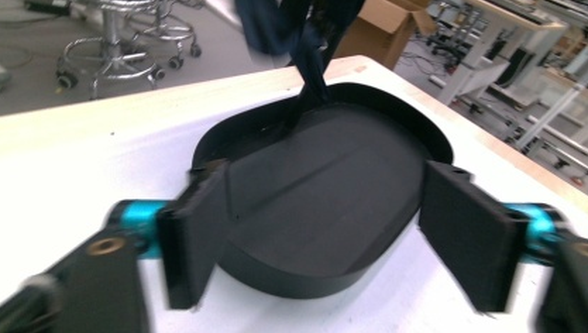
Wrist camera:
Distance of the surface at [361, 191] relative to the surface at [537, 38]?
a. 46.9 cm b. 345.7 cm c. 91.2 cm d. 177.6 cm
b
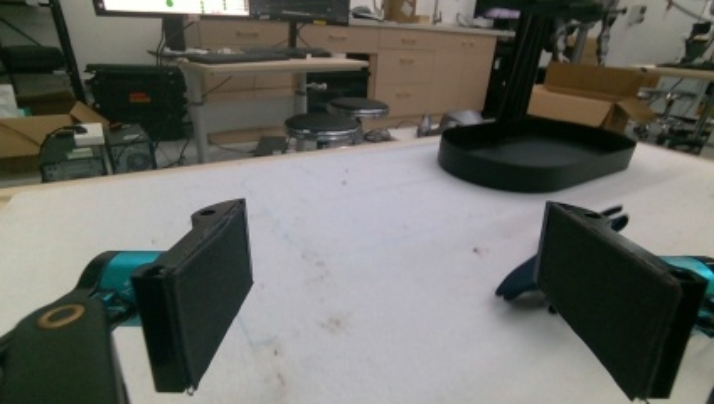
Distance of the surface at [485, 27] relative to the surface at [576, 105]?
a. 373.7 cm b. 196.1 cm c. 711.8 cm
b
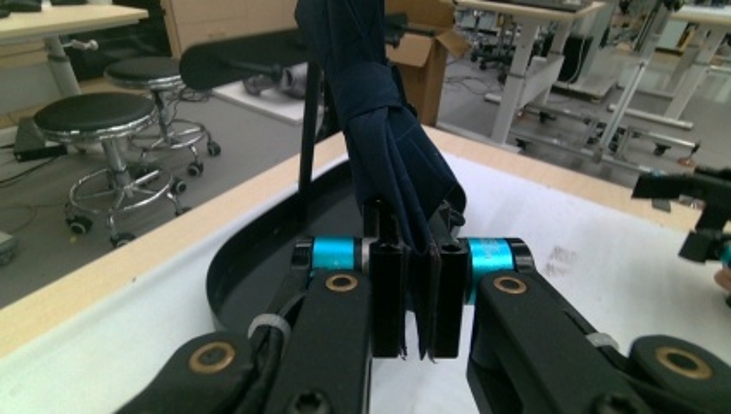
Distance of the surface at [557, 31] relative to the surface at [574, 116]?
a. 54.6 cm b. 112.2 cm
a
